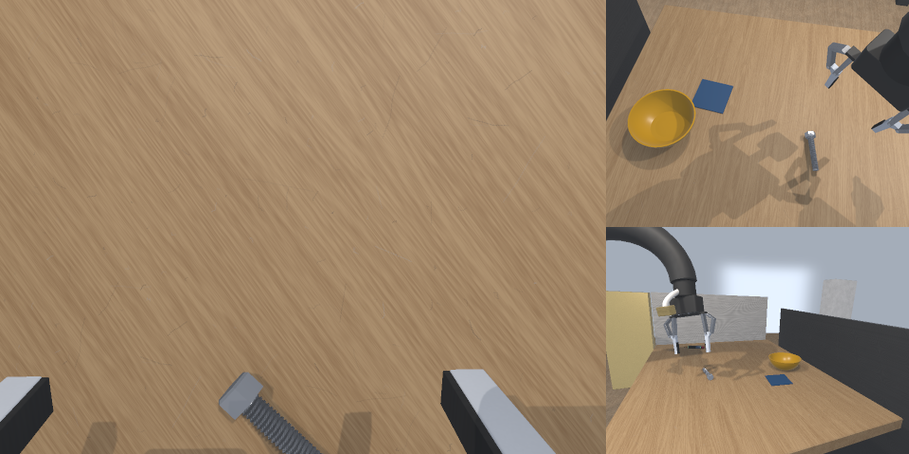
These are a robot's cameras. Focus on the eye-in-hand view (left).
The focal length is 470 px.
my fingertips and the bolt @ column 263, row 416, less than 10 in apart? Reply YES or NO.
YES
